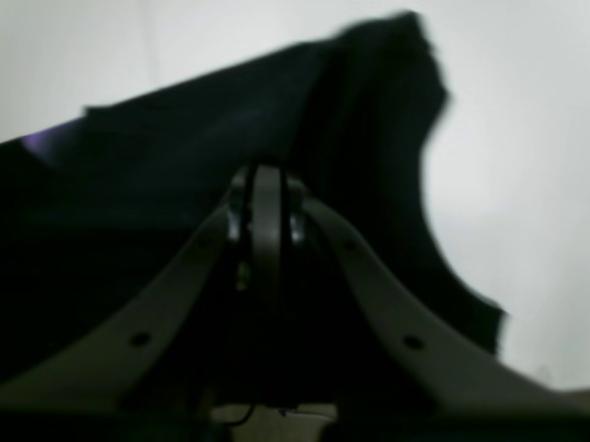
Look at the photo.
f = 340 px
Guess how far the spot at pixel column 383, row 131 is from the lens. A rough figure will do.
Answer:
About 7in.
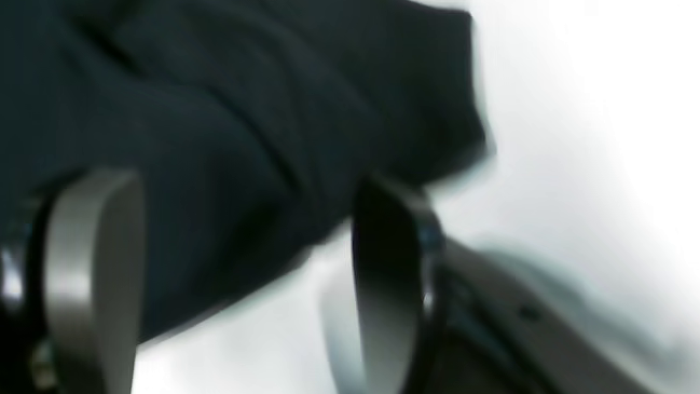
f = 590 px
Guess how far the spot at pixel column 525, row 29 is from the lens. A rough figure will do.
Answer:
About 7in.
